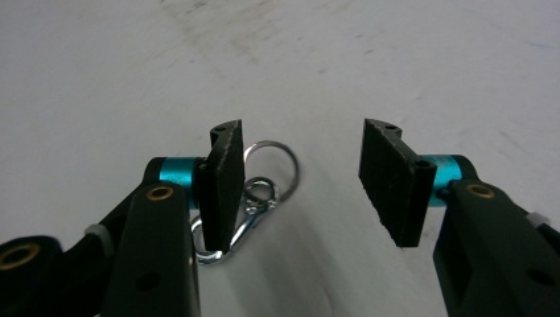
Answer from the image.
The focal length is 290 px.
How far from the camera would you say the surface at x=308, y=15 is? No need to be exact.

about 191 mm

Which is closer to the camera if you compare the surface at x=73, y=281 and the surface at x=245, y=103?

the surface at x=73, y=281

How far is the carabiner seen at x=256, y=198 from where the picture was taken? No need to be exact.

about 132 mm

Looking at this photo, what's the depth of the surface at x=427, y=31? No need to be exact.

about 177 mm

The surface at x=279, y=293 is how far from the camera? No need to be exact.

about 114 mm

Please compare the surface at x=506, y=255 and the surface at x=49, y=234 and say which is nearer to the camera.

the surface at x=506, y=255

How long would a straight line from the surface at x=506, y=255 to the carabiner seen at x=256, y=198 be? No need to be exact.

about 94 mm

